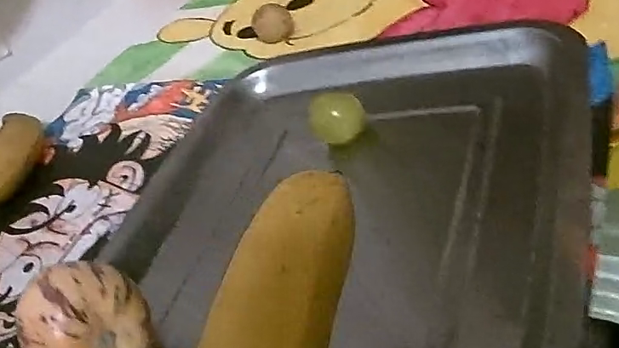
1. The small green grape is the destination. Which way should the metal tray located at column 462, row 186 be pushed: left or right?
left
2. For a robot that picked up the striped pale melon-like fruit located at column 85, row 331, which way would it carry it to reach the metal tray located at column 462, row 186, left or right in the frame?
right
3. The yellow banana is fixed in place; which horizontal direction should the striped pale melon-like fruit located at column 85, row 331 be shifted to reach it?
right
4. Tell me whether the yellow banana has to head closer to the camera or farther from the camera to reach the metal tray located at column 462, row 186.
farther
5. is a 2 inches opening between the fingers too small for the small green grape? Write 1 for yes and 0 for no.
0
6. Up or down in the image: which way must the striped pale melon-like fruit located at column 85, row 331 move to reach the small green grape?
up
